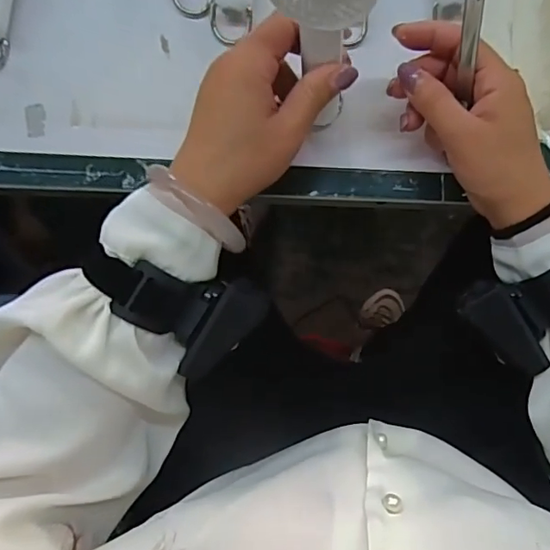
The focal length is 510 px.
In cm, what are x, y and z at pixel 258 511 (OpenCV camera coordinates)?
(-0.6, 10.8, 23.1)

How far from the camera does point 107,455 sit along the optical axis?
32.1 centimetres

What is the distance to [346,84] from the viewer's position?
304 millimetres

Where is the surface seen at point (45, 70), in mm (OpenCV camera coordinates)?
(-155, -142, 398)

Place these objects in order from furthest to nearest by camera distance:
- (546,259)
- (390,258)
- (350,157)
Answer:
1. (390,258)
2. (350,157)
3. (546,259)

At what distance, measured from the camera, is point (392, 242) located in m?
1.103

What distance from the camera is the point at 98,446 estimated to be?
318 millimetres

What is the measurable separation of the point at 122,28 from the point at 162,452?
0.304m

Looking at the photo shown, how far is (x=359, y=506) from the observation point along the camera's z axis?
0.775ft

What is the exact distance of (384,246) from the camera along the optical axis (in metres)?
1.106

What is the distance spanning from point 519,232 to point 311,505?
201 mm

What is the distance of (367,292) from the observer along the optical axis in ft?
3.655

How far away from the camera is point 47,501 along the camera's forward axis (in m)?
0.292

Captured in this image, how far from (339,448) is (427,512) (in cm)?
7.6

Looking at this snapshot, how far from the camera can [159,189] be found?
11.87 inches

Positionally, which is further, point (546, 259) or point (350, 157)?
point (350, 157)

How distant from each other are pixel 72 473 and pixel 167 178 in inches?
6.91

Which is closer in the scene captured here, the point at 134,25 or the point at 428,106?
the point at 428,106

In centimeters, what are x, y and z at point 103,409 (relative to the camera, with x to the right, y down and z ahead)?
(-9.8, 8.2, 32.0)

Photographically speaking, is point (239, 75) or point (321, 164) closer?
point (239, 75)

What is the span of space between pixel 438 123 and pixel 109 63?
24.0 cm

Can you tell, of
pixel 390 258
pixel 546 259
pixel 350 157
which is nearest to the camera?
pixel 546 259

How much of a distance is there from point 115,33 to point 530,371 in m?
0.377
